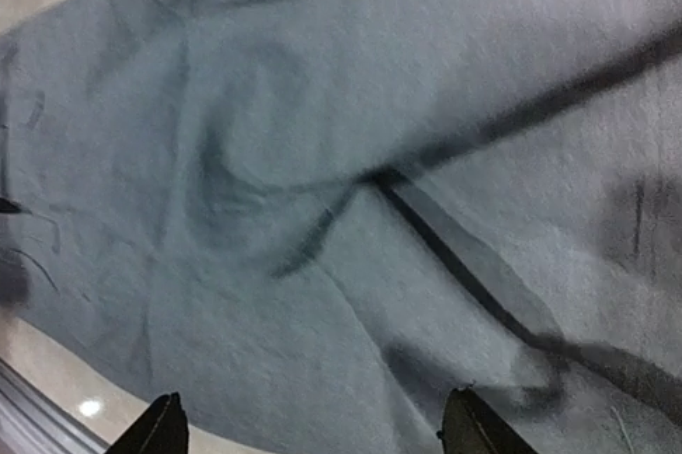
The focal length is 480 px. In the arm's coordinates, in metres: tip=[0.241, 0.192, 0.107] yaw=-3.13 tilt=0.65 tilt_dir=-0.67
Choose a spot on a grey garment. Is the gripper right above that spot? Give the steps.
Grey garment: at (402, 139)
Where the gripper would land: (431, 309)
Gap right in the picture: about -0.002 m
Gap up in the picture: about 0.060 m
Picture right, in the arm's axes = (cos(yaw), sin(yaw)) = (cos(-3.13), sin(-3.13)) = (-1.000, -0.012)
Picture up, in the arm's axes = (-sin(yaw), cos(yaw)) = (0.012, -1.000)
Move = gap right * picture right + gap up * picture up = -0.002 * (-1.000, -0.012) + 0.060 * (0.012, -1.000) = (0.003, -0.060) m
Goal = tip + move = (0.241, 0.192) + (0.003, -0.060) = (0.244, 0.132) m
Length of the move = sqrt(0.003^2 + (-0.060)^2) = 0.060 m
Lined up (within 0.02 m)? 0.060 >= 0.02, so no
